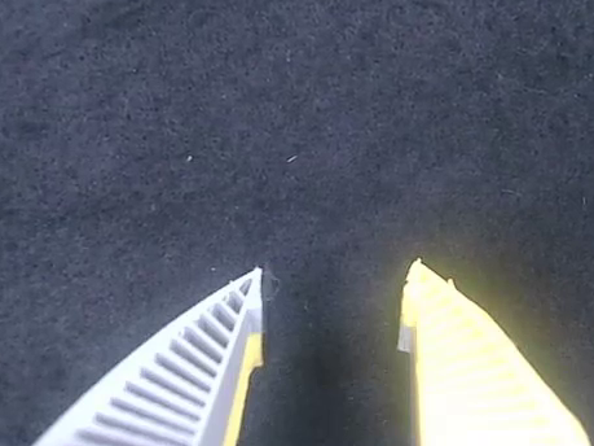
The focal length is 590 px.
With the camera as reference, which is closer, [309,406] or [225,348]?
[225,348]

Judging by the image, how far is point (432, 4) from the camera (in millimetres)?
157

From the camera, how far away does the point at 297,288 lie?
0.525ft

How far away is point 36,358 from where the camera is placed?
0.504 ft

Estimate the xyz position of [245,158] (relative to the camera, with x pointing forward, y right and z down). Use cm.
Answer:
(15.6, -1.4, -1.7)

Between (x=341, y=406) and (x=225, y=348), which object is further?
(x=341, y=406)

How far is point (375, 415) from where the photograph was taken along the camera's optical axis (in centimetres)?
16.6

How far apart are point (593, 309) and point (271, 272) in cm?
9.5

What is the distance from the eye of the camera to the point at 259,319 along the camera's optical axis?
11.8cm

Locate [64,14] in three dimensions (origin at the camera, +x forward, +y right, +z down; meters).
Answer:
(0.148, -0.058, -0.052)

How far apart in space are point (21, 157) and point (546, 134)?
14.0 centimetres

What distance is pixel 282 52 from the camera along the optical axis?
6.07 inches

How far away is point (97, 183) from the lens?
0.499ft

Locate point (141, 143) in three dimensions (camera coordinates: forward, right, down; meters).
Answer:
(0.152, -0.040, -0.020)

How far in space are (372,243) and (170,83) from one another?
0.223ft

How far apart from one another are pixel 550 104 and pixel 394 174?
0.164ft

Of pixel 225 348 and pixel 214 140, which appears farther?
pixel 214 140

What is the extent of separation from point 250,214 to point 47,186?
51 mm

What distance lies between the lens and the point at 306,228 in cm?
15.9

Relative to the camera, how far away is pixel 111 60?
0.15 meters
